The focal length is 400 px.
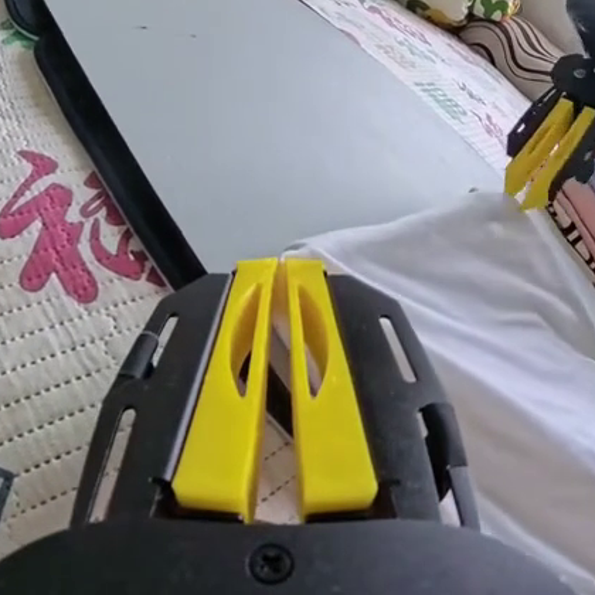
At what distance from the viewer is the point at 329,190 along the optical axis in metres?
0.314

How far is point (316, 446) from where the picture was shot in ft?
0.235

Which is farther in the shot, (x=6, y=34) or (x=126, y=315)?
(x=6, y=34)

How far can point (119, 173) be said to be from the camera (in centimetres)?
23.7

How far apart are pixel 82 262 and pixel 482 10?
68.46 inches

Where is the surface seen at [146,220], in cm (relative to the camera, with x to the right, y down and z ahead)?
(-9.2, -4.6, 22.9)

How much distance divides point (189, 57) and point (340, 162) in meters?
0.187

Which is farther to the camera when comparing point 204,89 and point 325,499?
point 204,89

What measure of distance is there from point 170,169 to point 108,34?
205 millimetres

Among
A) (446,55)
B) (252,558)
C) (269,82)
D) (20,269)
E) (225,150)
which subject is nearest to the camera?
(252,558)

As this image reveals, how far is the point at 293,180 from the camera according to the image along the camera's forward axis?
301 millimetres

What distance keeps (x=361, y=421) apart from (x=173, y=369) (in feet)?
0.135

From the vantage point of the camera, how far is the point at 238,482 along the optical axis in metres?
0.065

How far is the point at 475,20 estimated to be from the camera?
1.309 meters

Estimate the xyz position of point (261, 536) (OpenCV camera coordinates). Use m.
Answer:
(-0.005, 0.035, 0.053)

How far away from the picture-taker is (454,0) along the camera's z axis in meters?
1.174

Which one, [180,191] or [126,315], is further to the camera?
[180,191]

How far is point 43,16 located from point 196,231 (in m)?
0.332

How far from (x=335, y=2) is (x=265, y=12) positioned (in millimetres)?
382

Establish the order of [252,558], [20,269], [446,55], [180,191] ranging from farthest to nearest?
[446,55] → [180,191] → [20,269] → [252,558]

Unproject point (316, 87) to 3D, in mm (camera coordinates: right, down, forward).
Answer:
(24, -241, 417)

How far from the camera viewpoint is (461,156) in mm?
496

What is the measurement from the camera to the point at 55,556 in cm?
4.7
